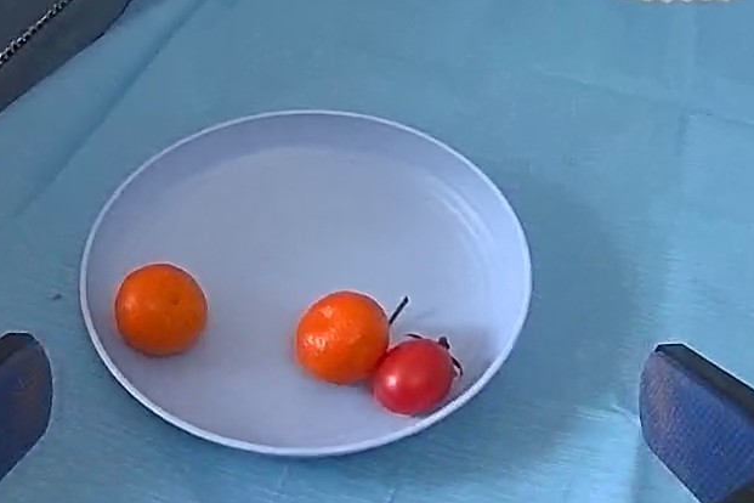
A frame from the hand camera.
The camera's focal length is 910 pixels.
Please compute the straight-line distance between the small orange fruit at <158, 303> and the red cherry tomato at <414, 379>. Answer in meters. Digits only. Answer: 0.108
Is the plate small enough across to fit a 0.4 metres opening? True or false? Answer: True
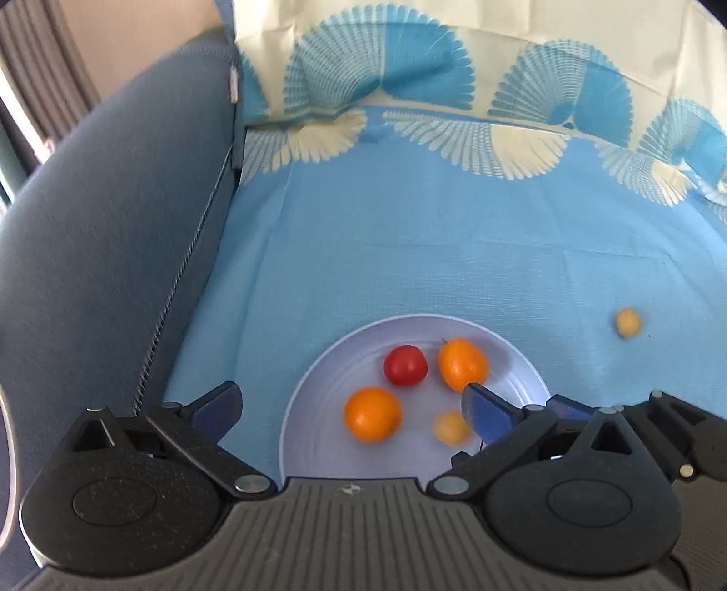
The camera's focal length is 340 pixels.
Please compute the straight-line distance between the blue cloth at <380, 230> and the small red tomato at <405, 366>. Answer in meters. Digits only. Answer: 0.149
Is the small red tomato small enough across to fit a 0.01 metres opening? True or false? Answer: False
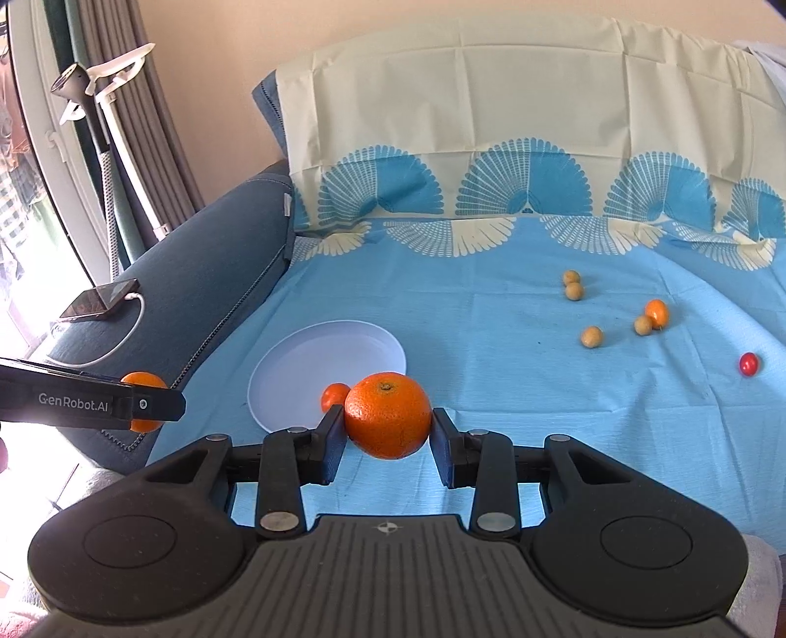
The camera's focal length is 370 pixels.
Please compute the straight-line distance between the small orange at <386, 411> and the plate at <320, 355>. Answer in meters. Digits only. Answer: 0.364
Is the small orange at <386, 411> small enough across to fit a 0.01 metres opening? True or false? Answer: False
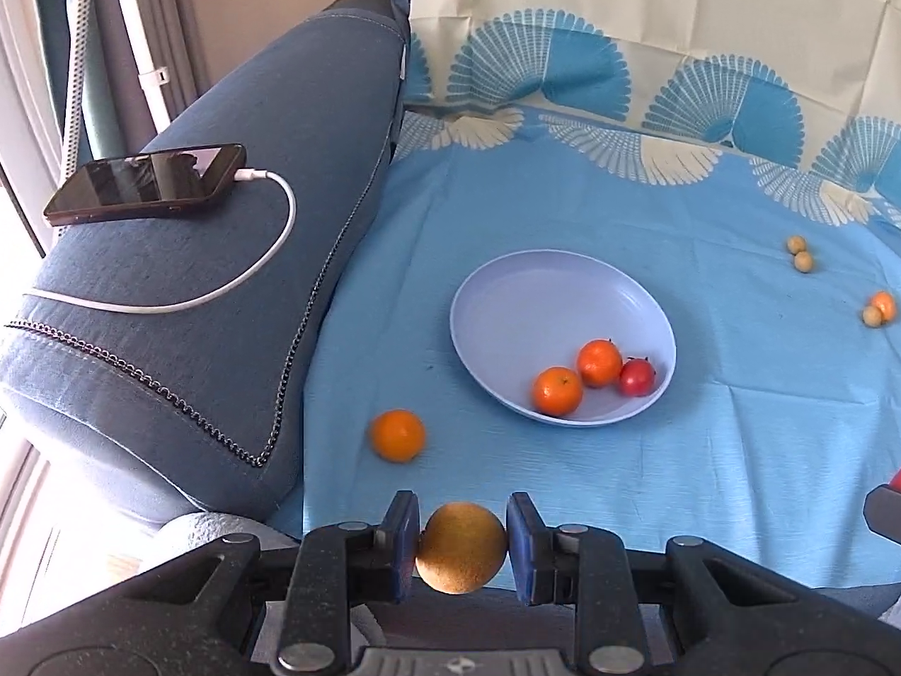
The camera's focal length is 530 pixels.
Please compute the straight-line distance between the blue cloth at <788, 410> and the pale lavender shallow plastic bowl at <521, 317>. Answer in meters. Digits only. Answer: 0.267
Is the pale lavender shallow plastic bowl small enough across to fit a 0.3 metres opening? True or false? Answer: True
